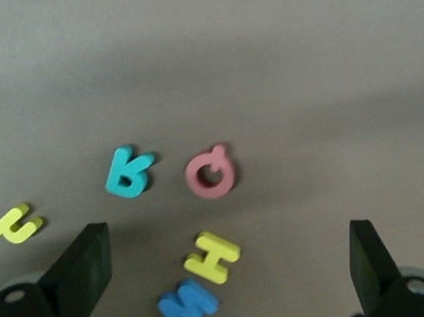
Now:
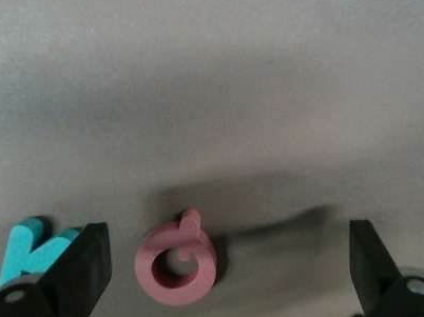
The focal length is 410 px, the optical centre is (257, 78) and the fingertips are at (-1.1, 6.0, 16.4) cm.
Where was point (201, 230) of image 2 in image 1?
[225, 154]
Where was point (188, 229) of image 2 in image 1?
[217, 152]
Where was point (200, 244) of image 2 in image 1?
[225, 162]
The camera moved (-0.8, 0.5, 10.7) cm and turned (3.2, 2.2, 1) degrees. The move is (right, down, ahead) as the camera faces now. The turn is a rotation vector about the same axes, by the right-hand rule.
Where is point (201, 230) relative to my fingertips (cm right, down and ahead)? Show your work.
In image 1: (225, 154)
Lens distortion: small
With the camera's turn undone = (225, 154) rotated by (-3.2, -2.2, -1) degrees = (210, 179)
Parallax in y = 179 - 230 = -51 px
Pixels from centre = 179 - 78 = 101 px
Depth = (focal length * move down - pixels from centre * move ahead) / parallax = (410 * 0.5 - 101 * 10.7) / (-51) = (205 - 1080.7) / (-51) = -875.7 / (-51) = 17.2 cm
Right of the camera = (x - centre x) * depth / focal length = (201 - 257) * 17.2 / 410 = -2.3 cm
Down from the camera = (y - centre y) * depth / focal length = (230 - 78) * 17.2 / 410 = 6.4 cm
From the fingertips = (right, down, depth) - fingertips = (-2.3, 6.4, 17.2) - (-1.1, 6.0, 16.4) = (-1.2, 0.4, 0.8) cm
Is that point where the fingertips would close? maybe
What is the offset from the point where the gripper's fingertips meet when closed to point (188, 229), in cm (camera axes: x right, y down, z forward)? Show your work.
In image 1: (217, 152)
Lens distortion: small
With the camera's turn undone = (217, 152) rotated by (-3.2, -2.2, -1) degrees = (202, 177)
Parallax in y = 177 - 229 = -52 px
Pixels from centre = 177 - 78 = 99 px
Depth = (focal length * move down - pixels from centre * move ahead) / parallax = (410 * 0.5 - 99 * 10.7) / (-52) = (205 - 1059.3) / (-52) = -854.3 / (-52) = 16.4 cm
Right of the camera = (x - centre x) * depth / focal length = (188 - 257) * 16.4 / 410 = -2.8 cm
Down from the camera = (y - centre y) * depth / focal length = (229 - 78) * 16.4 / 410 = 6.0 cm
From the fingertips = (right, down, depth) - fingertips = (-2.8, 6.0, 16.4) - (-1.1, 6.0, 16.4) = (-1.7, 0.0, 0.0) cm
Is that point where the fingertips would close? yes
